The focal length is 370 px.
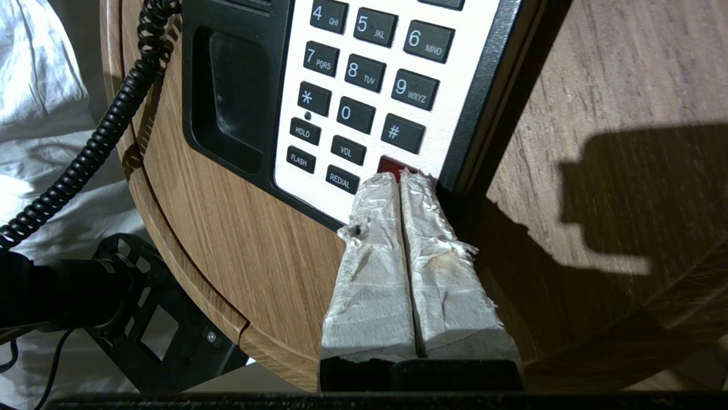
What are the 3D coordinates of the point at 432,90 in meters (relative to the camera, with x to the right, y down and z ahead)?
(0.021, -0.037, 0.115)

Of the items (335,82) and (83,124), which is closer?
(335,82)

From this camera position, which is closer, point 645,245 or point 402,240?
point 402,240

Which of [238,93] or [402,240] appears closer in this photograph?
[402,240]

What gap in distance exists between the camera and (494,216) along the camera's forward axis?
0.150 meters

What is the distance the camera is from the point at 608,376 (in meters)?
0.130

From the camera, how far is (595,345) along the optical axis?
13.5 cm

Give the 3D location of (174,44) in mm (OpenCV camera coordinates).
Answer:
(-128, -110, 245)

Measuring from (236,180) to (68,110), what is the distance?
352 mm

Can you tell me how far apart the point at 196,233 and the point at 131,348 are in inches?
13.21

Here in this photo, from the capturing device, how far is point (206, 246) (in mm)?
257

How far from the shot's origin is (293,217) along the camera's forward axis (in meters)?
0.208

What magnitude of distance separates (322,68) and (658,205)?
0.126 m

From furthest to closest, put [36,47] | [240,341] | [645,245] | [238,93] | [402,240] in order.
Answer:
[36,47]
[240,341]
[238,93]
[645,245]
[402,240]

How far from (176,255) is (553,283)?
0.815ft

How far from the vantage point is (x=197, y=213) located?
0.849 ft

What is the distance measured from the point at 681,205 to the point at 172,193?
29.1 cm

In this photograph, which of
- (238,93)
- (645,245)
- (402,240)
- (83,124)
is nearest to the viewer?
(402,240)

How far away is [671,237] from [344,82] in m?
0.123

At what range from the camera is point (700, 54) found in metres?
0.110

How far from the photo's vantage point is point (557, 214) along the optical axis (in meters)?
0.137

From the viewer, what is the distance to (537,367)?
147 millimetres

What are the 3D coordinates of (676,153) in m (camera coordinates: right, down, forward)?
(0.100, -0.018, 0.116)
